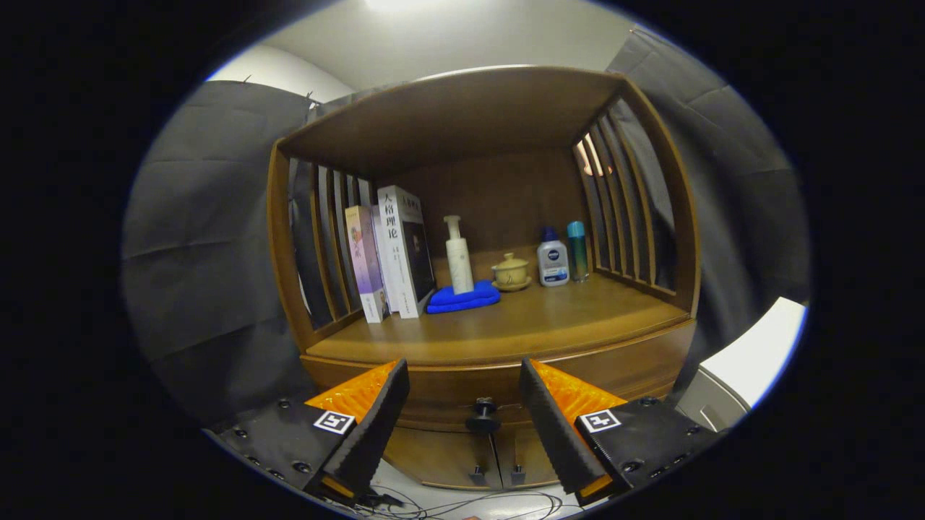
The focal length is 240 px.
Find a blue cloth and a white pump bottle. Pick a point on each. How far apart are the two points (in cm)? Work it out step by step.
Blue cloth: at (448, 302), depth ≈ 42.5 cm
White pump bottle: at (457, 250), depth ≈ 47.5 cm
Gap across the image ≈ 11.4 cm
Depth gap = 47.5 - 42.5 = 5.0 cm
Straight-line distance = √(gap across the image² + depth gap²) = √(11.4² + 5.0²) = 12.4 cm
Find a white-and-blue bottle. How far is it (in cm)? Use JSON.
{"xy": [551, 251], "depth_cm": 46.0}
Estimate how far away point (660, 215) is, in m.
0.731
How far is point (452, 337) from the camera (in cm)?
30.0
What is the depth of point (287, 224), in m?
0.284
